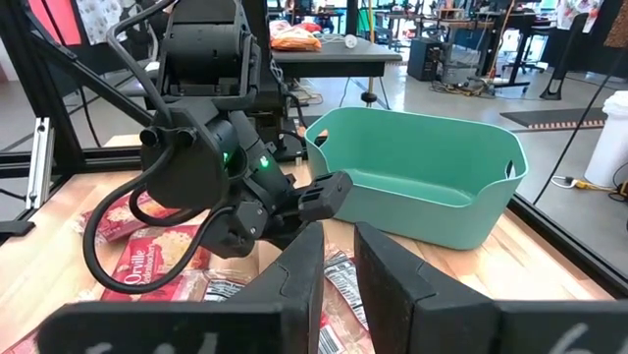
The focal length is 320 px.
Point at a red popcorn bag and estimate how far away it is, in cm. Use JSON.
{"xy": [119, 224], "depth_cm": 41.4}
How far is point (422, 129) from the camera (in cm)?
51.3
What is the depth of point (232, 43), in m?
0.22
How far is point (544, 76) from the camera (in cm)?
433.6
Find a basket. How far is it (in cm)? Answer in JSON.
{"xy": [435, 167], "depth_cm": 52.7}
